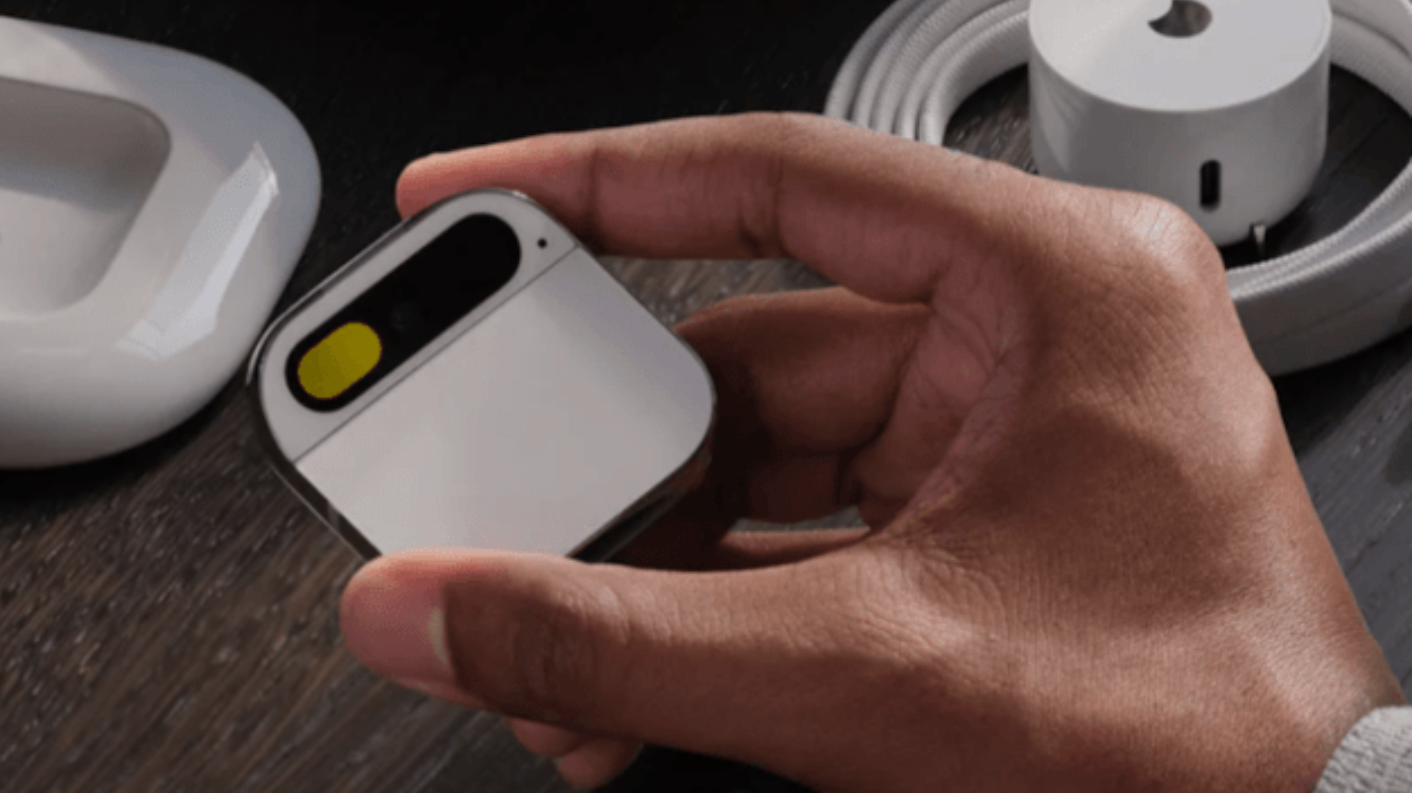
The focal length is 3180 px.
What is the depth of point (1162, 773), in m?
0.304
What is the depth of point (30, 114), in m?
0.446
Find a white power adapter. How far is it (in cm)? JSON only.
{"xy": [1184, 73], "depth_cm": 39.5}
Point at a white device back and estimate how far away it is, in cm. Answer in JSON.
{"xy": [495, 405], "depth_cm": 33.5}
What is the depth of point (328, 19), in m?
0.467
